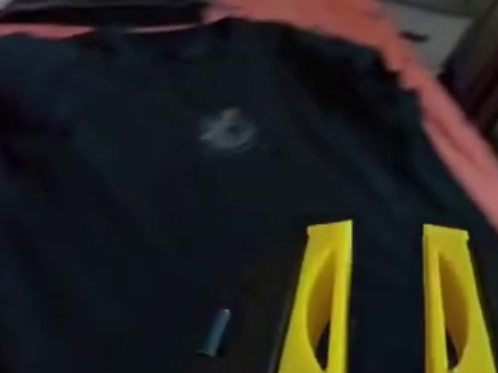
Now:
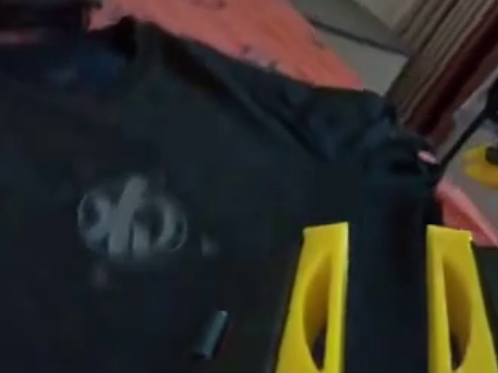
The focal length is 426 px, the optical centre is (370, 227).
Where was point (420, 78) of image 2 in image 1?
[488, 38]
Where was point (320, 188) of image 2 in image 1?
[281, 118]
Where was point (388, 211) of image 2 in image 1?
[339, 138]
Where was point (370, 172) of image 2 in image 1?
[336, 107]
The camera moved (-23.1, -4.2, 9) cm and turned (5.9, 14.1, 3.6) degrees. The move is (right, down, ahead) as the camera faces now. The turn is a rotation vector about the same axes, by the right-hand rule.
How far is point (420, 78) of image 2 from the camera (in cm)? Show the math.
Same point in image 1: (488, 38)
Lens distortion: too large to triangulate
Depth ≈ 230.3 cm
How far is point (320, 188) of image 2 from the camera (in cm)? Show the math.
Same point in image 1: (281, 118)
Lens distortion: small
With the camera's turn undone = (281, 118) rotated by (-5.9, -14.1, -3.6) degrees = (160, 166)
Disparity in x = 160 − 320 = -160 px
Pixels from centre = 160 − 370 = -210 px
Depth = (focal length × move right − pixels from centre × move ahead) / disparity = (426 × (-23.1) − (-210) × 9) / (-160) = (-9840.6 − (-1890)) / (-160) = -7950.6 / (-160) = 49.7 cm
